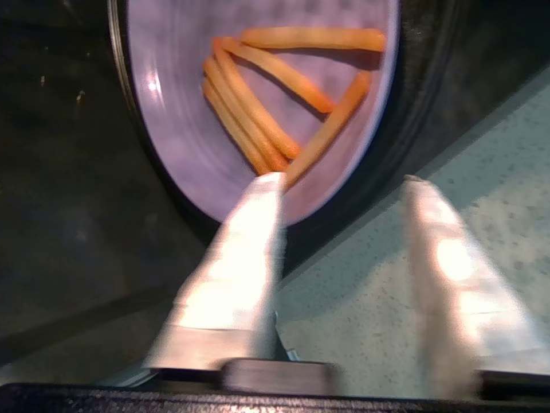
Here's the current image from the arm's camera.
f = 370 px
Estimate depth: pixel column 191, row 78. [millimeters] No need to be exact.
By my estimate, pixel column 191, row 78 is 257 millimetres from the camera.

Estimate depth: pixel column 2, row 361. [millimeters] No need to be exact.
By my estimate, pixel column 2, row 361 is 224 millimetres from the camera.

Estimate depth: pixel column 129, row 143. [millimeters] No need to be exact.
By my estimate, pixel column 129, row 143 is 333 millimetres from the camera.

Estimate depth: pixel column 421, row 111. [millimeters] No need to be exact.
By my estimate, pixel column 421, row 111 is 161 millimetres from the camera.

